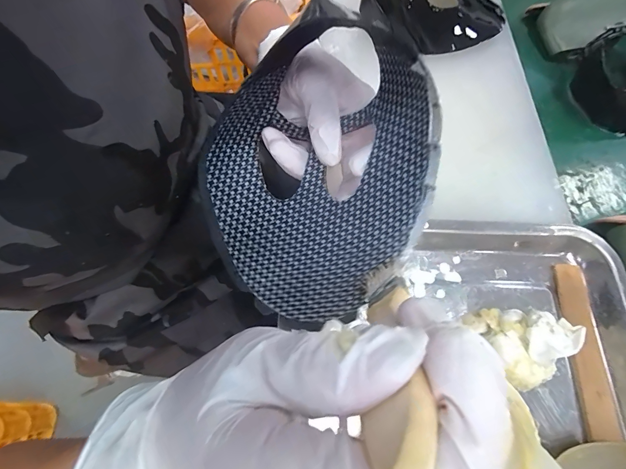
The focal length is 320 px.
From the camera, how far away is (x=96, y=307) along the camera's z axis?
0.344 metres

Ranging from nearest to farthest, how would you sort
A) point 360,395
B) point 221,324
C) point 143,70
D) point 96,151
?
point 360,395 < point 96,151 < point 143,70 < point 221,324

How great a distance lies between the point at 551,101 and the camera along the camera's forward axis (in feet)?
1.487

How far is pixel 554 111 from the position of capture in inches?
17.84

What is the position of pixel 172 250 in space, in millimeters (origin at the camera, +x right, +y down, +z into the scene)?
(-150, 17, 345)

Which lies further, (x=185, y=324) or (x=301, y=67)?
(x=185, y=324)

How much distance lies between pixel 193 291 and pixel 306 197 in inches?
8.75

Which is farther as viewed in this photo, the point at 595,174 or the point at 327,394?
the point at 595,174

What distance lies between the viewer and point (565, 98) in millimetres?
439

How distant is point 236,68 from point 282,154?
38.2 cm

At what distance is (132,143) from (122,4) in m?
0.088

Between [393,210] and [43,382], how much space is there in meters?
0.560

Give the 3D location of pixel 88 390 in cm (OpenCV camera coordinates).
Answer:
(-34.9, 24.2, 50.8)

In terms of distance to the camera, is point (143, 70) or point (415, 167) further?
point (143, 70)

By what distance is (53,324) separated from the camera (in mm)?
393

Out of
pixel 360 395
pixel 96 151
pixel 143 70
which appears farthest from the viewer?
pixel 143 70

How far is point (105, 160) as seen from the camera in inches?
8.32

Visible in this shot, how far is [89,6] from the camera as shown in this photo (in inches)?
7.24

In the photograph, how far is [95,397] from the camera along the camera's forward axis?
50.8 centimetres

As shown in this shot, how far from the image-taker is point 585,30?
0.425m

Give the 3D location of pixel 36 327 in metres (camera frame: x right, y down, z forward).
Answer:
(-0.331, 0.111, 0.389)

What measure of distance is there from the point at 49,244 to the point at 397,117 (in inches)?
8.88

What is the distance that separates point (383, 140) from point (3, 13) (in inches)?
7.74
